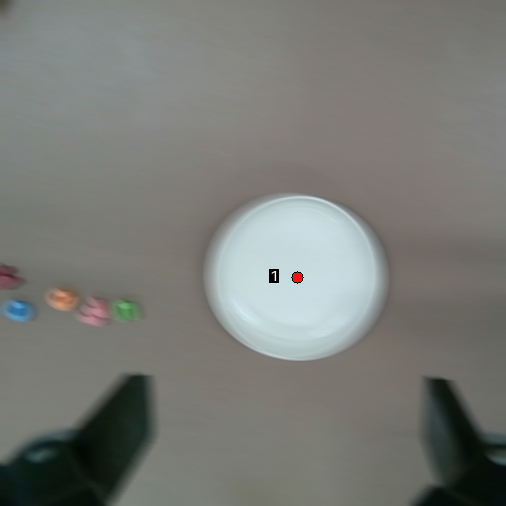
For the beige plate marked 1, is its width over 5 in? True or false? True.
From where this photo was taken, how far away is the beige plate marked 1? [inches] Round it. Around 22 in.
